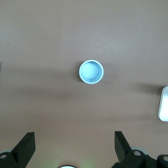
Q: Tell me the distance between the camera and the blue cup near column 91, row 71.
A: 0.590 m.
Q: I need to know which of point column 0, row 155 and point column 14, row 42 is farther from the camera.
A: Point column 14, row 42.
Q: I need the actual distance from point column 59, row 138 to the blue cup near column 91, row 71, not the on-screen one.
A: 0.366 m.
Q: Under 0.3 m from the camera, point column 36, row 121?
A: No.
